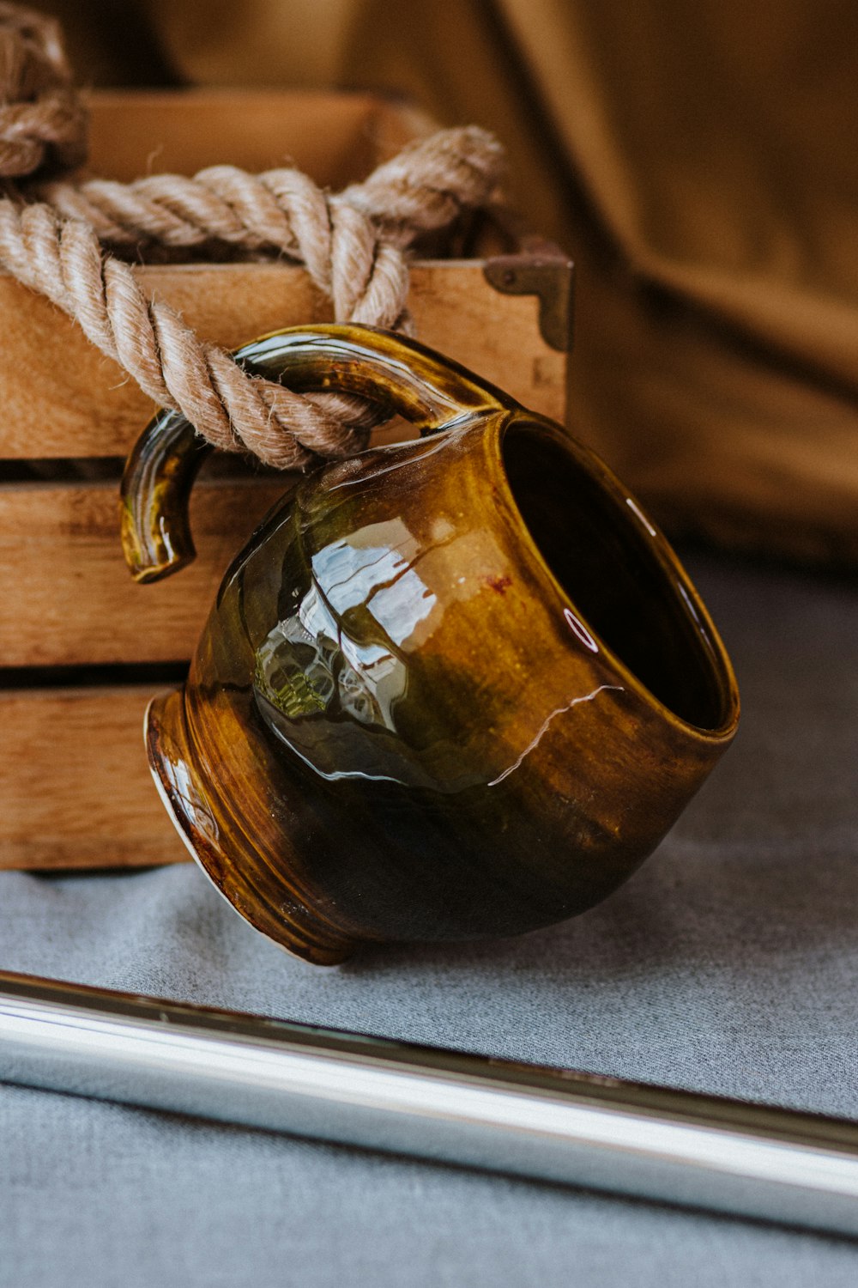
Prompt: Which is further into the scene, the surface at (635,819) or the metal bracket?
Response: metal bracket

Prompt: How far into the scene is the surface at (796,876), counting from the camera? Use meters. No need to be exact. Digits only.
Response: 0.42

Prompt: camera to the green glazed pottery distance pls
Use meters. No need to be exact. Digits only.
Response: 0.32

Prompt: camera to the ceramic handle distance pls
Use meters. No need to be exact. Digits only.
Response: 0.34

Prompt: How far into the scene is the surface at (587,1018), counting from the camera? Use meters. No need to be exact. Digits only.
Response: 0.36

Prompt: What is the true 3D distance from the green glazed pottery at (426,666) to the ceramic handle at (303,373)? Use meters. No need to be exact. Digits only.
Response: 0.07

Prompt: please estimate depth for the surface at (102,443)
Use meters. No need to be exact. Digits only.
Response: 0.38

